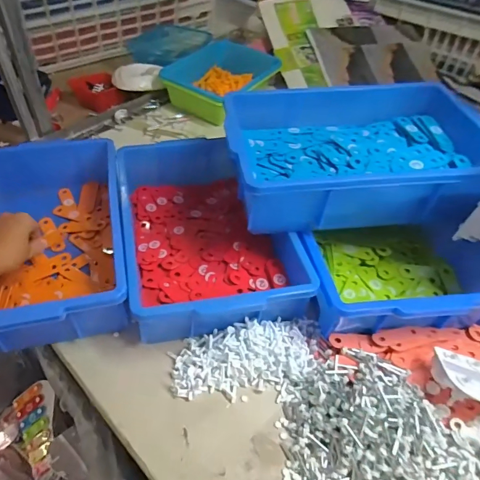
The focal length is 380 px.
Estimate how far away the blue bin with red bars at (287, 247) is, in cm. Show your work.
Endpoints: (209, 138), (209, 333)
Actual size ≈ 31.2 cm
Apparent size = 333 − 138 = 195 px
Depth = focal length × actual size / apparent size = 380 × 31.2 / 195 = 60.8 cm
